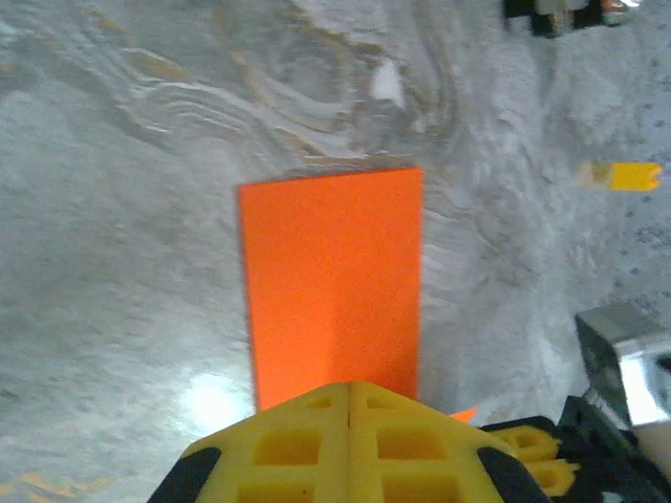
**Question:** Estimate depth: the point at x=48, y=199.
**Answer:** 4 in

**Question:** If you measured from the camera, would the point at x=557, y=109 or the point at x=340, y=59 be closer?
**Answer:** the point at x=340, y=59

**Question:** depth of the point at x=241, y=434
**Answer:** 3 in

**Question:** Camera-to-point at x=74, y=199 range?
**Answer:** 4 in

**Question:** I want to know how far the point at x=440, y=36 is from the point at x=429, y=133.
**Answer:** 2 in

